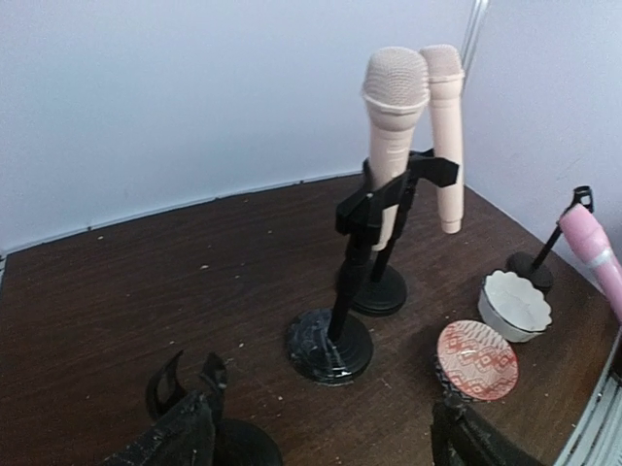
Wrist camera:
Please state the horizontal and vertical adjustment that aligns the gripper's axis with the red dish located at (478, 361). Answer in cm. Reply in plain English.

The alignment correction needed for the red dish located at (478, 361) in the end effector's frame is 21 centimetres to the right and 22 centimetres down.

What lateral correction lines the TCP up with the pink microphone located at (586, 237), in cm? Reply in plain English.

The lateral shift required before the jaws line up with the pink microphone located at (586, 237) is 29 centimetres to the right.

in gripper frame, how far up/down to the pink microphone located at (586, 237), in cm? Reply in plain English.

For the arm to point straight at the pink microphone located at (586, 237), its up/down shift in the gripper frame is 2 centimetres down.

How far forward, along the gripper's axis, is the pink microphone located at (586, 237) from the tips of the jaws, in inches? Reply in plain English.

Along where the gripper points, the separation between its tips and the pink microphone located at (586, 237) is 8 inches.

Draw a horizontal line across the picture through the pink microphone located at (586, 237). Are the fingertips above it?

No.

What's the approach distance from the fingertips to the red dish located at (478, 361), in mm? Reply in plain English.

Moving straight along its axis, the tool tip reaches the level of the red dish located at (478, 361) after 230 millimetres.

